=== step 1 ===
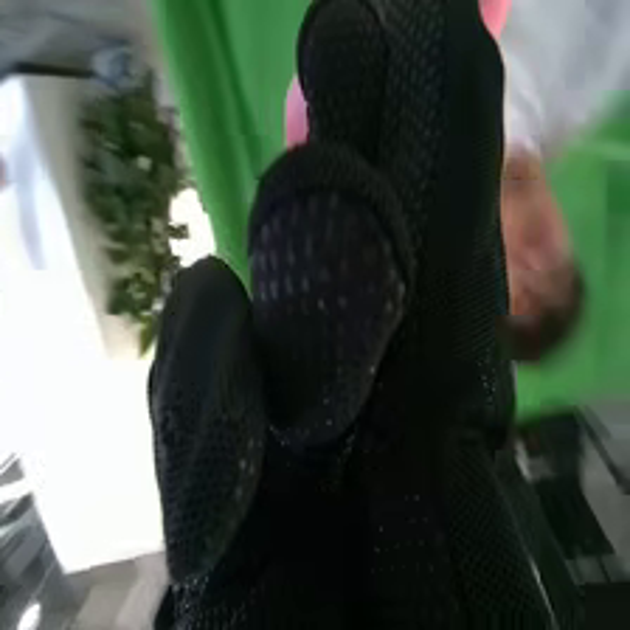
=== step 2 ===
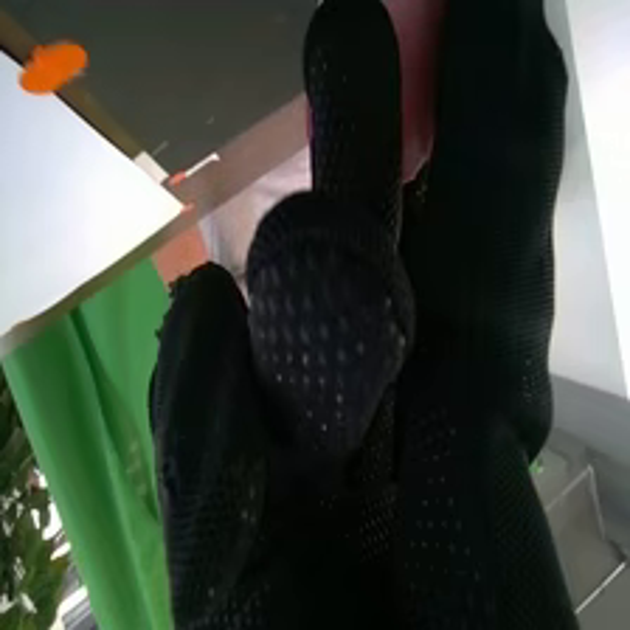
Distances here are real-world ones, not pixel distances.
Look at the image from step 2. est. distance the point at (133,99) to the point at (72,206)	0.07 m
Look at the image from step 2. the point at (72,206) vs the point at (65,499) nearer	The point at (72,206)
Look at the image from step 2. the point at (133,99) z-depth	0.13 m
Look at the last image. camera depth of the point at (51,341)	1.07 m
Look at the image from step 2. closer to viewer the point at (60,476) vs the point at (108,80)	The point at (108,80)
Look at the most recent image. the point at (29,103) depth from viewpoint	0.11 m
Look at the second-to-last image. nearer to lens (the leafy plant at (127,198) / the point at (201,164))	The point at (201,164)
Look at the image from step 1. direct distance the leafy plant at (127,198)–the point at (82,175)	0.30 m
